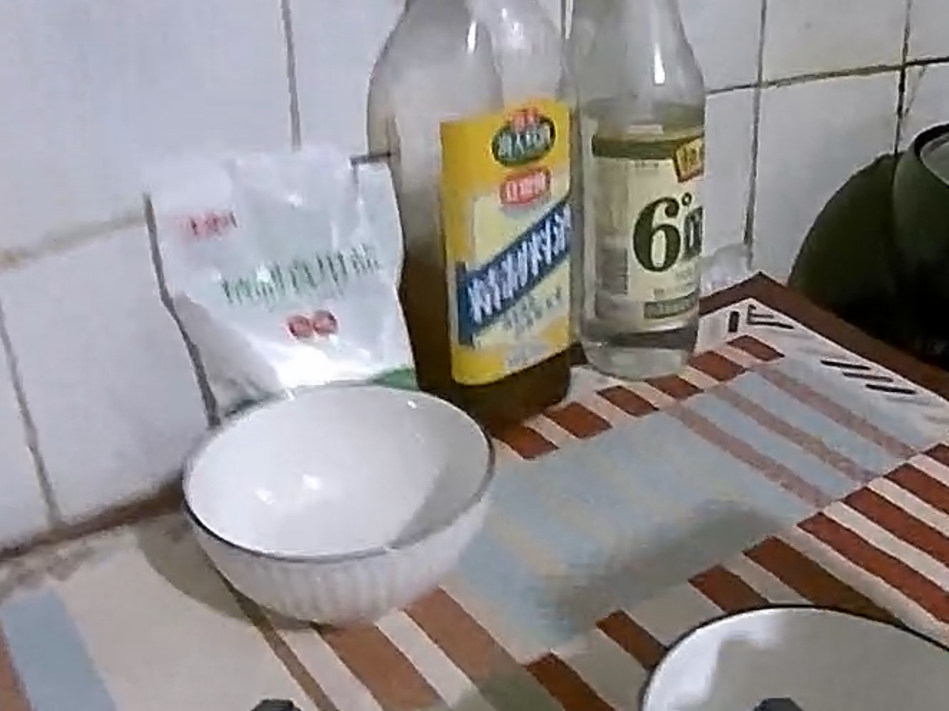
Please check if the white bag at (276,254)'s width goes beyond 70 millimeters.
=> Yes.
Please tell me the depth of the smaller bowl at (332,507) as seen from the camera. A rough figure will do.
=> About 45 centimeters.
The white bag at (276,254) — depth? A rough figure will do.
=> About 47 centimeters.
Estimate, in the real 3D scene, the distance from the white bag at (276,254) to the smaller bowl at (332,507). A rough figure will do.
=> About 12 centimeters.
